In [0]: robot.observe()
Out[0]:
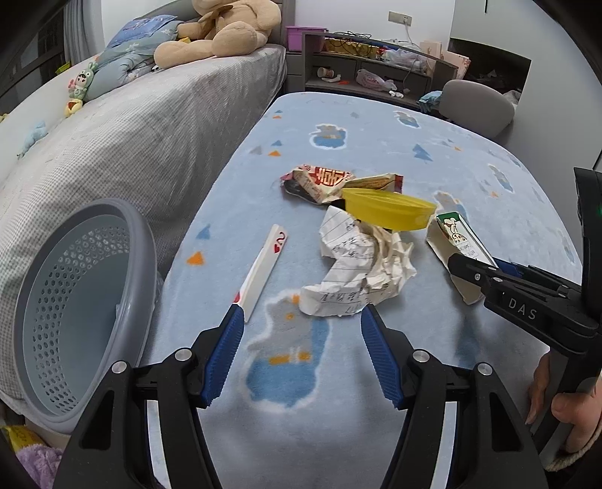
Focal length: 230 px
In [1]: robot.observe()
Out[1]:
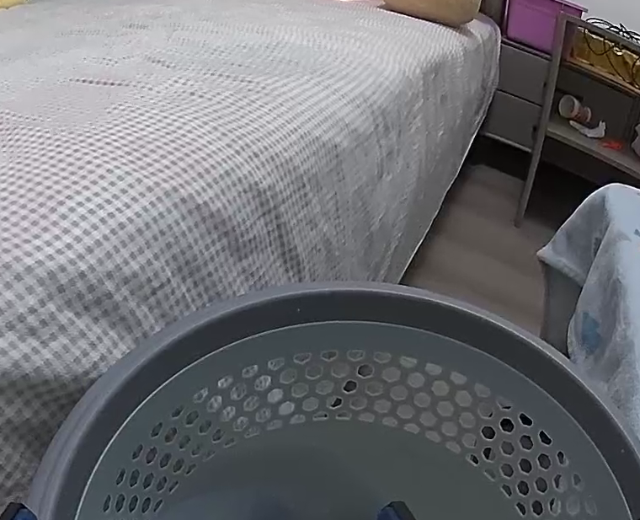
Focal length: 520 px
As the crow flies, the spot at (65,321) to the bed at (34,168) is 99 mm.
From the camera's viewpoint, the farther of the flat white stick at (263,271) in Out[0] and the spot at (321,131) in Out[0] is the spot at (321,131) in Out[0].
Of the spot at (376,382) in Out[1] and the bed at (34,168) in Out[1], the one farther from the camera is the spot at (376,382) in Out[1].
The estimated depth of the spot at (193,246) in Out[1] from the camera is 266 mm.
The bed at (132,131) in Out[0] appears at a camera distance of 313 mm.
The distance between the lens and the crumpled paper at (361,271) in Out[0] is 149 mm.
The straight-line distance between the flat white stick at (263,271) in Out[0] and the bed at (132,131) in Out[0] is 422 mm.
